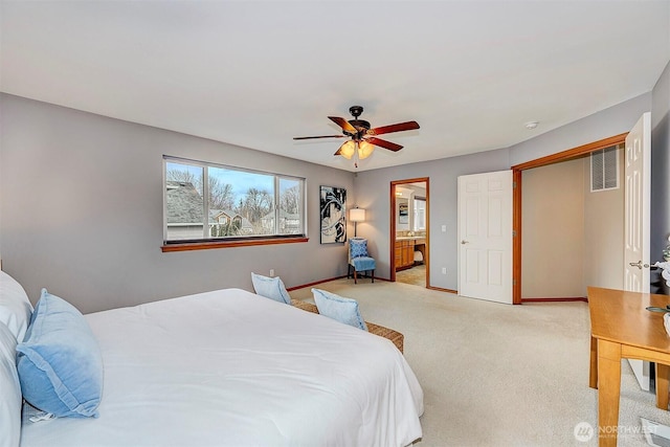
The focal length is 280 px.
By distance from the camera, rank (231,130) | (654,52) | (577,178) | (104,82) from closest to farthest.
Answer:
(654,52) < (104,82) < (231,130) < (577,178)

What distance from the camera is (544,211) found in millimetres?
4473

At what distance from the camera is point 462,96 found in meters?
2.62

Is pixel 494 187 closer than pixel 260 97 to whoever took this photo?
No

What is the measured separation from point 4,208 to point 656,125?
577 cm

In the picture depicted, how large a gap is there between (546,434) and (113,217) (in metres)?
4.27

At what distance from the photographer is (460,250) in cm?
481

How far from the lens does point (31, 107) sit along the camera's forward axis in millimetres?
2664

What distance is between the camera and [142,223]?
3.36m

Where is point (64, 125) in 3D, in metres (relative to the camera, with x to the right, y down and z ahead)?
(-2.75, -1.00, 2.84)

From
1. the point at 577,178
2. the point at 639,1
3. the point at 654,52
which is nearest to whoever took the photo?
the point at 639,1

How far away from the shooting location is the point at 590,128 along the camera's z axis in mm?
3051

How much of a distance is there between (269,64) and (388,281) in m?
4.77

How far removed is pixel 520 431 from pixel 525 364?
0.96 meters

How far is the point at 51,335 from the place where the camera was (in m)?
1.08

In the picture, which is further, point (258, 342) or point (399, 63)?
point (399, 63)

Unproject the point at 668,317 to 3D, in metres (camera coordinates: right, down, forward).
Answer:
(1.63, 0.46, 1.37)

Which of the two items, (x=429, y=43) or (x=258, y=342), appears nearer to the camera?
(x=258, y=342)

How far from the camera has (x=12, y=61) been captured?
2.05 metres

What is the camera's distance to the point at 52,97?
8.66 ft

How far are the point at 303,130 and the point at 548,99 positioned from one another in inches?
103

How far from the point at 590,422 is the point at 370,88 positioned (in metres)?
2.88

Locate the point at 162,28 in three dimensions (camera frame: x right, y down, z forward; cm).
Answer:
(-106, -120, 172)
